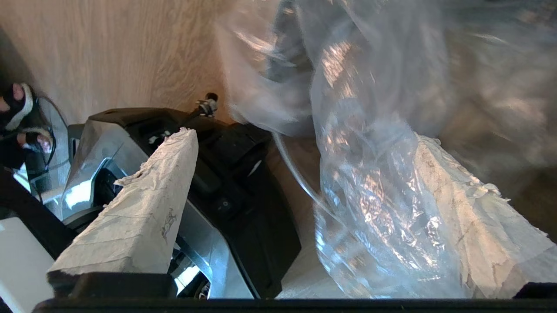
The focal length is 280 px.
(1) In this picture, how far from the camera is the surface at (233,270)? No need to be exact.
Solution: roughly 41 cm
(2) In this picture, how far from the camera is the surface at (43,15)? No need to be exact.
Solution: roughly 87 cm
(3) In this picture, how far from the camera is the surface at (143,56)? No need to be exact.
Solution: roughly 70 cm
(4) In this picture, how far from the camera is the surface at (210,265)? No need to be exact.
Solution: roughly 43 cm
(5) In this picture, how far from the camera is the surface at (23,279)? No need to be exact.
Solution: roughly 31 cm
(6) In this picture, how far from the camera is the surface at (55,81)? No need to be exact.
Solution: roughly 101 cm
